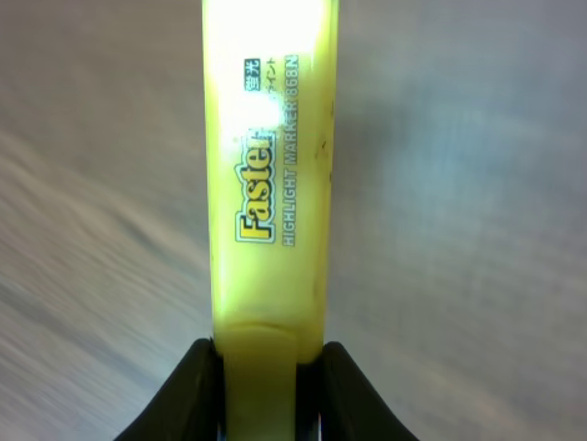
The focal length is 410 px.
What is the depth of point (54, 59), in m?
0.196
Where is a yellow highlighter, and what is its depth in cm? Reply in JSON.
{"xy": [269, 29], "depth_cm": 7.1}
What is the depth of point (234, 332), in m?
0.080
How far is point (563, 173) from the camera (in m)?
0.158
